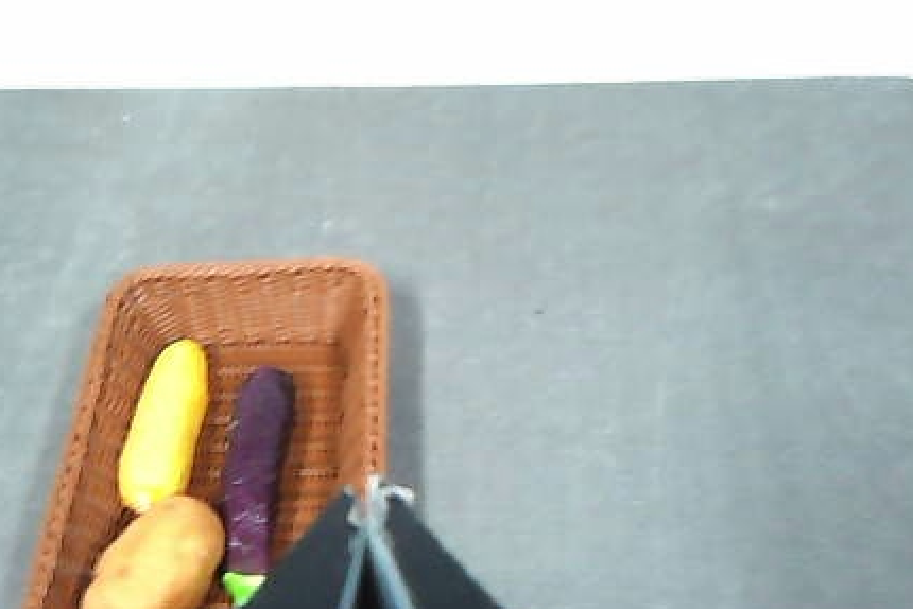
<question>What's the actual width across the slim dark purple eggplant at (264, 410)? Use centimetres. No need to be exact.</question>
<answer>About 3 cm, judging by the image.</answer>
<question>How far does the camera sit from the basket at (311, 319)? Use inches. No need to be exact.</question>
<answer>Roughly 27 in.</answer>
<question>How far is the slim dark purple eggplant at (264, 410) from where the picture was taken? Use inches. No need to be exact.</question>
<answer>It's about 23 in away.</answer>
